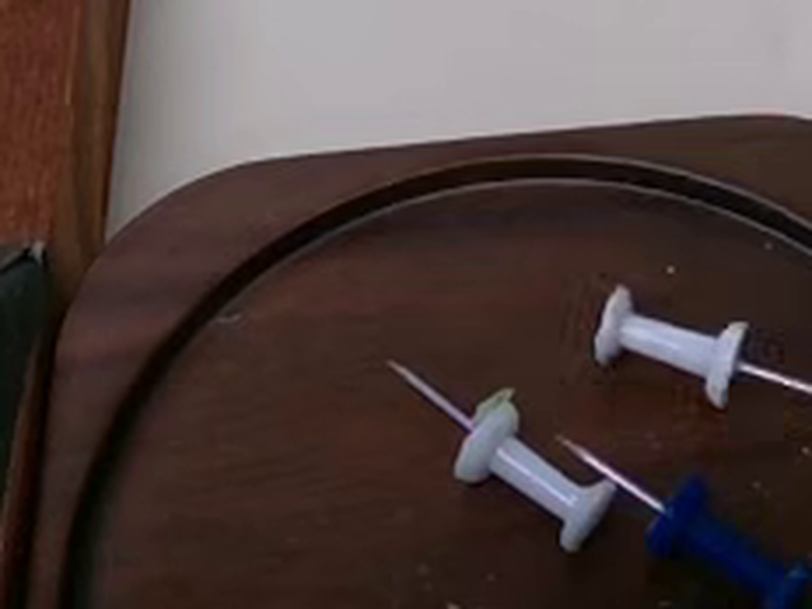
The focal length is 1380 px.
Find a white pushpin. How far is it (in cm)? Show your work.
Pixel: (488, 456)
Edges: (407, 368), (592, 529)
Size in the image = sqrt((592 - 407)**2 + (529 - 368)**2) = 245 px
Actual size ~ 2.4 cm
Depth = focal length * actual size / size in the image = 1380 * 2.4 / 245 = 13.5 cm
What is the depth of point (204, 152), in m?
0.17
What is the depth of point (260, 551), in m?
0.13
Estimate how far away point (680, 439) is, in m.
0.13
